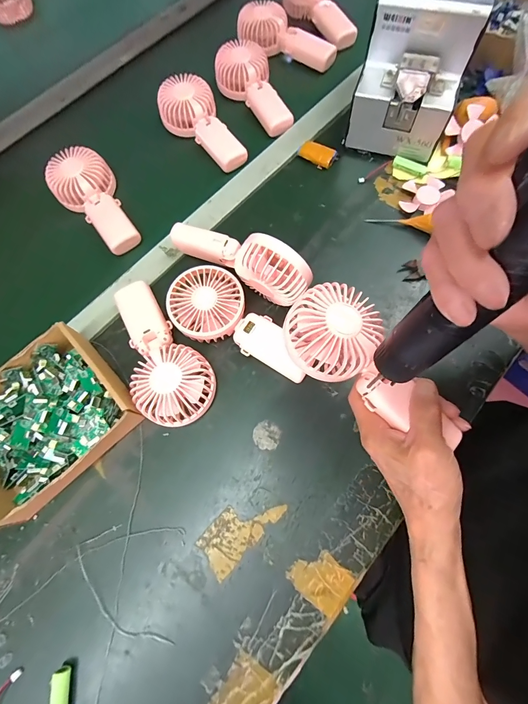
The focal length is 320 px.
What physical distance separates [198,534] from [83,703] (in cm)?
16.5

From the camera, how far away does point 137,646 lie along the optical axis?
0.300 metres

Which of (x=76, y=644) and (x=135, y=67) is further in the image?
(x=135, y=67)

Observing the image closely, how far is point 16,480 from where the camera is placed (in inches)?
13.25

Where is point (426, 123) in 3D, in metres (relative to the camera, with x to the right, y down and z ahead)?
(0.210, -0.296, 0.413)

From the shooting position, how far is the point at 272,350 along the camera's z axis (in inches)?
14.48

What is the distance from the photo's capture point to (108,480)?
349mm

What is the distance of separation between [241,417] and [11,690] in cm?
32.0

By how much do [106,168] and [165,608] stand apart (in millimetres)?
563

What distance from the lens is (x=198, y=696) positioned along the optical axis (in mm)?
286

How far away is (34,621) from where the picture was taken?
0.311m

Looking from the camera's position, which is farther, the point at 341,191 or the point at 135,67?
the point at 135,67

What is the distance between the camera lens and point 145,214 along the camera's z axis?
1.736ft

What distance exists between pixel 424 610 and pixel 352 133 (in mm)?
550

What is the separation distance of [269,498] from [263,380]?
0.128m

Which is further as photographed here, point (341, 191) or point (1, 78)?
point (1, 78)

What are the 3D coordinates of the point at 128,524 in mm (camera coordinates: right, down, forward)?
(-142, 181, 335)

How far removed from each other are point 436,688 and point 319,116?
2.198 ft

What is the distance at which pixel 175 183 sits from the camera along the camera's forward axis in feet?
1.737

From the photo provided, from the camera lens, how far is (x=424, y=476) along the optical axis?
0.786ft

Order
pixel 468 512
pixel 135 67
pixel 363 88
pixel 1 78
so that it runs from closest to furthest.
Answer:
pixel 468 512
pixel 363 88
pixel 135 67
pixel 1 78

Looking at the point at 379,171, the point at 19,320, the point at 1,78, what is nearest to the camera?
the point at 379,171

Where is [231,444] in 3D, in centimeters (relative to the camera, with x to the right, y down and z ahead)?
(-3.7, 10.3, 35.9)
